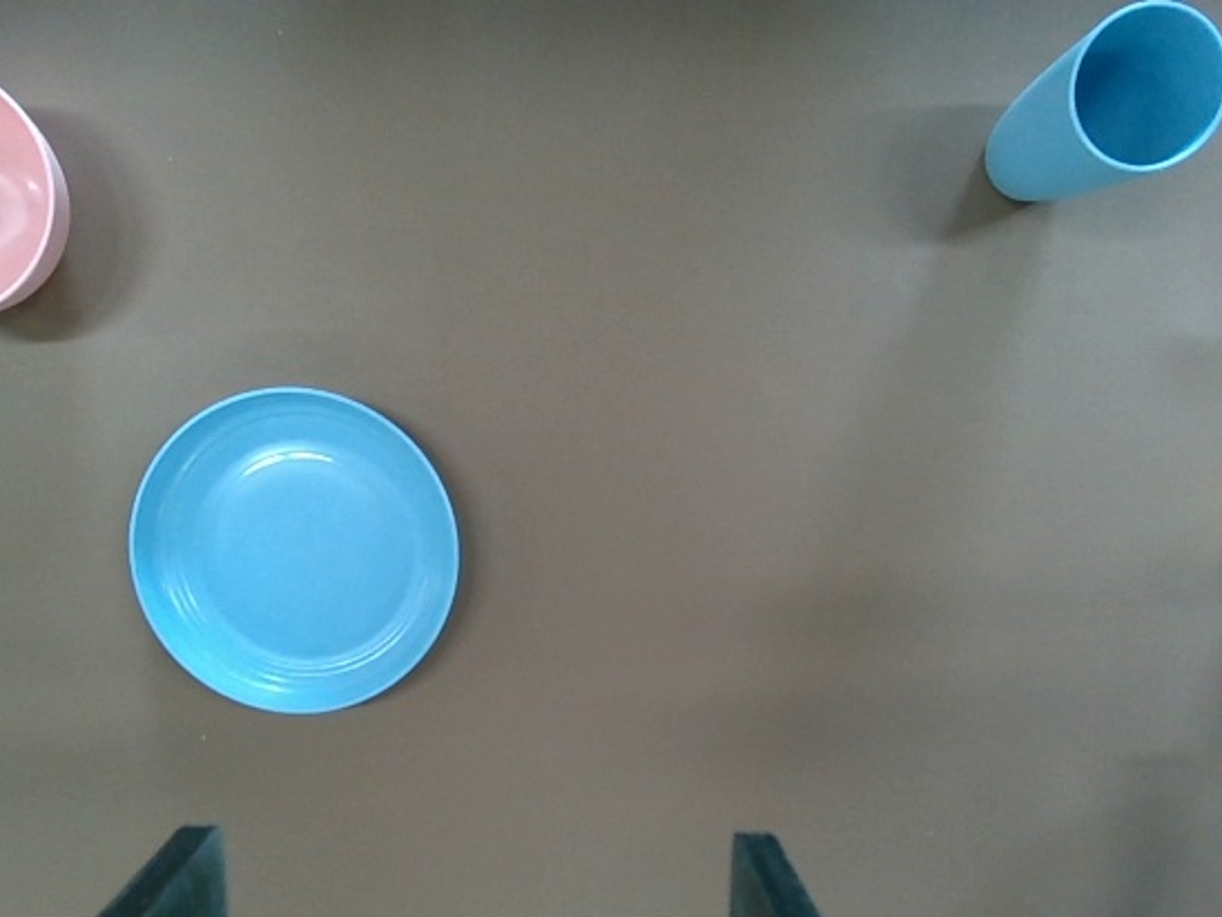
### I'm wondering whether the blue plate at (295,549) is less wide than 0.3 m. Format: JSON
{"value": true}

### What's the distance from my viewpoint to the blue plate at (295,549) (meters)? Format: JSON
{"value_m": 0.535}

